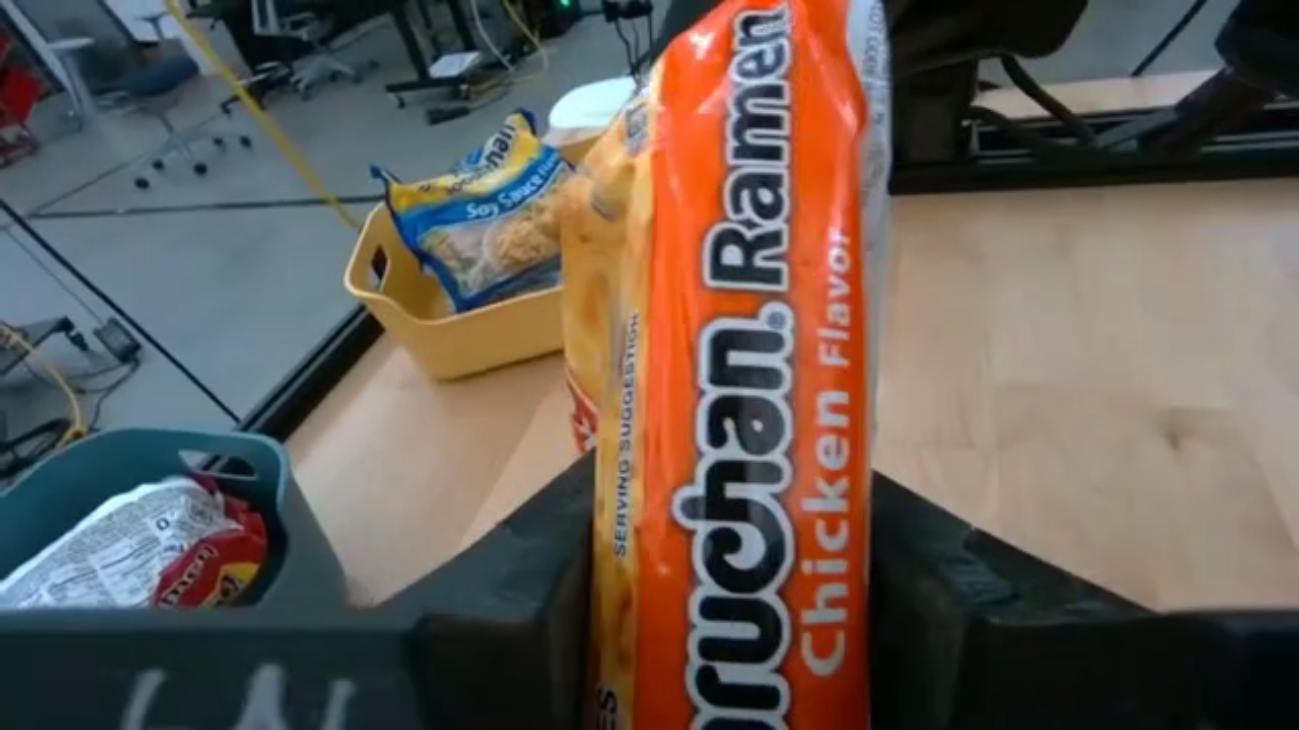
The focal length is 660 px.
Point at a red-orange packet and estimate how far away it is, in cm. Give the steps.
Position in the image: (737, 398)
Endpoints: (612, 360), (872, 369)
Span in pixels = sqrt((872 - 612)**2 + (369 - 360)**2) = 260 px
Actual span ~ 3.0 cm
Depth = focal length * actual span / span in pixels = 660 * 3.0 / 260 = 7.6 cm
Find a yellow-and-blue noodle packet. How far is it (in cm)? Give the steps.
Position in the image: (475, 224)
Endpoints: (408, 247), (547, 193)
Span in pixels = sqrt((547 - 408)**2 + (247 - 193)**2) = 149 px
Actual span ~ 8.7 cm
Depth = focal length * actual span / span in pixels = 660 * 8.7 / 149 = 38.5 cm
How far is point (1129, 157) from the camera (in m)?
0.41
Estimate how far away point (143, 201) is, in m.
3.67
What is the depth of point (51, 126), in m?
4.37
